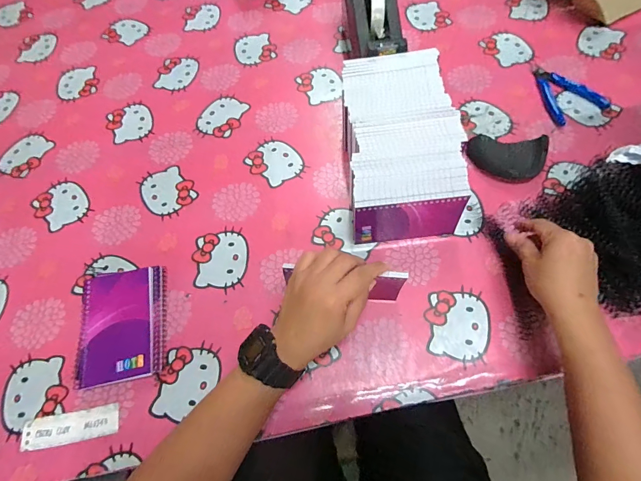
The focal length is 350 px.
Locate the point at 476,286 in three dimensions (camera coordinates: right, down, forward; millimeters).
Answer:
(191, 56, 430)

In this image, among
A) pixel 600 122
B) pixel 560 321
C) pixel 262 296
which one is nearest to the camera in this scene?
pixel 560 321

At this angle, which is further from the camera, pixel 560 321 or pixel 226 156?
pixel 226 156

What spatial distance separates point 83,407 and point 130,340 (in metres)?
0.088

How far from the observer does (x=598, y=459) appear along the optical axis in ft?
0.995

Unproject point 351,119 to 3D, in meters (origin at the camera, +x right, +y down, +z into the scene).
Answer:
(0.040, -0.154, 0.447)

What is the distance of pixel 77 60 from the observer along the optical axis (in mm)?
652

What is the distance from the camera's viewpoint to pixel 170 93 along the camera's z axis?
598 mm

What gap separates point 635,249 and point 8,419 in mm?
737

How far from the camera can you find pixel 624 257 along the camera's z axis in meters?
0.400

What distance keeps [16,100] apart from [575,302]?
0.888 meters

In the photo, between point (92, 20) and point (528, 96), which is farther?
point (92, 20)

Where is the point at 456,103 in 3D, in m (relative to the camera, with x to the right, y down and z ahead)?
(0.213, -0.215, 0.552)

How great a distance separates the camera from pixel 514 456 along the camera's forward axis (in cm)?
107.2

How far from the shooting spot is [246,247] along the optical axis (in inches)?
18.60

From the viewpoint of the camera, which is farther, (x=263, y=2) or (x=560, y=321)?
(x=263, y=2)

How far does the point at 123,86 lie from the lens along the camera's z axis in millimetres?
610

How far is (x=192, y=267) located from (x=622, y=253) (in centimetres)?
51.6

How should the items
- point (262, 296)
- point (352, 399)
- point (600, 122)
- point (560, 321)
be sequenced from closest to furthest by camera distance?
point (560, 321) → point (352, 399) → point (262, 296) → point (600, 122)

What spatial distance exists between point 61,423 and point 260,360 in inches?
10.28

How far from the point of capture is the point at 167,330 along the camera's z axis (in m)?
0.430

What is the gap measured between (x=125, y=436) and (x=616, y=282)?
0.578 meters

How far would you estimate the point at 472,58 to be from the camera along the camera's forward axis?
59.1 cm
